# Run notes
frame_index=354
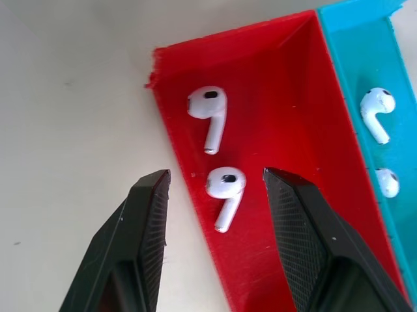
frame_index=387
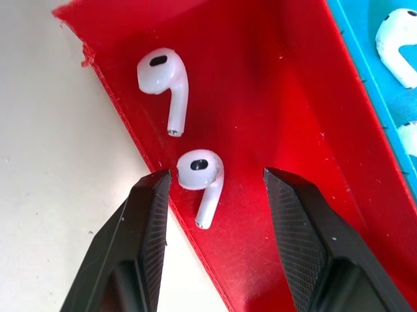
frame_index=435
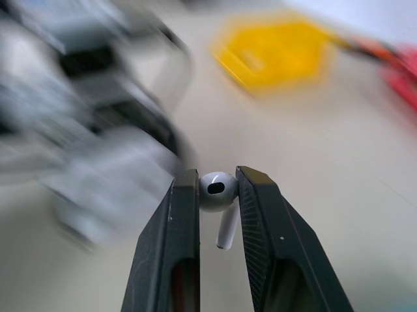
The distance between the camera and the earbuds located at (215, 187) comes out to 3.8 inches.
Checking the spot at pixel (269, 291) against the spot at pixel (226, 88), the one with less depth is the spot at pixel (269, 291).
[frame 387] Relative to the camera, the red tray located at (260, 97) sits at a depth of 4.4 inches.
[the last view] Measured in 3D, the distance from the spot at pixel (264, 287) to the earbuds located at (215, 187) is 1.6 inches.
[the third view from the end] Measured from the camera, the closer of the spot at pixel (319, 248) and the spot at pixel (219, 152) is the spot at pixel (319, 248).
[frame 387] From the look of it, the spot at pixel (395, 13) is 4.3 inches from the camera.
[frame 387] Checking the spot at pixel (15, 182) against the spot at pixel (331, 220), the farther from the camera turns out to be the spot at pixel (15, 182).
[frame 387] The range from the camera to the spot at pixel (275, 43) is 4.3 inches.
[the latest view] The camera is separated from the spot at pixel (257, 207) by 2.8 inches.
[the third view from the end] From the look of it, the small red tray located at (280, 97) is 5.9 inches from the camera.
